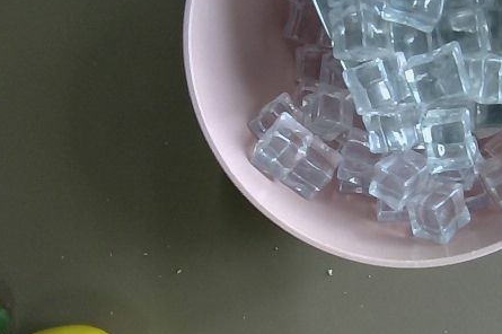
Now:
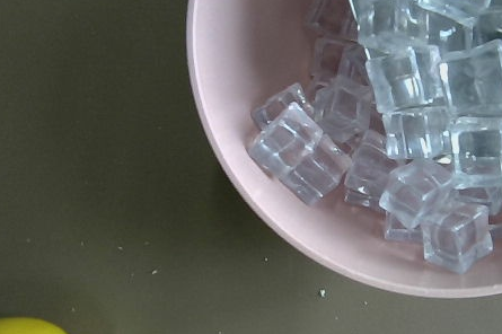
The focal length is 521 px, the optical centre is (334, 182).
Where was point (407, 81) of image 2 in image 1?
[380, 84]
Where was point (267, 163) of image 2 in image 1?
[268, 167]
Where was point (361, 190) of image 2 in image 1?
[352, 180]
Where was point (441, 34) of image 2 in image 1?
[405, 39]
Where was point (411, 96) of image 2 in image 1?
[384, 98]
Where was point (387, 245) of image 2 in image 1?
[380, 226]
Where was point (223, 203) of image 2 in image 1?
[232, 203]
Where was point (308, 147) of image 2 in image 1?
[301, 151]
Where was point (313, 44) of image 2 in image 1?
[294, 53]
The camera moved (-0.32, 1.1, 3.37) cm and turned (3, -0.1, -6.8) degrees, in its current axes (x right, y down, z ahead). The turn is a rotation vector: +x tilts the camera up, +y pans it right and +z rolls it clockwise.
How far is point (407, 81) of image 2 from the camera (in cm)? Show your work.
In image 1: (380, 84)
Lens distortion: small
With the camera's turn undone = (380, 84) rotated by (-3, 0.1, 6.8) degrees = (390, 118)
Parallax in y = 118 − 81 = 37 px
Pixels from centre = 118 − 182 = -64 px
Depth = (focal length × move down − pixels from centre × move ahead) / parallax = (521 × 1.1 − (-64) × 3.37) / 37 = (573.1 − (-215.68)) / 37 = 788.78 / 37 = 21.3 cm
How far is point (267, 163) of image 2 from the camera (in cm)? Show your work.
In image 1: (268, 167)
Lens distortion: small
With the camera's turn undone = (268, 167) rotated by (-3, 0.1, 6.8) degrees = (270, 187)
Parallax in y = 187 − 163 = 24 px
Pixels from centre = 187 − 182 = 5 px
Depth = (focal length × move down − pixels from centre × move ahead) / parallax = (521 × 1.1 − 5 × 3.37) / 24 = (573.1 − 16.85) / 24 = 556.25 / 24 = 23.2 cm
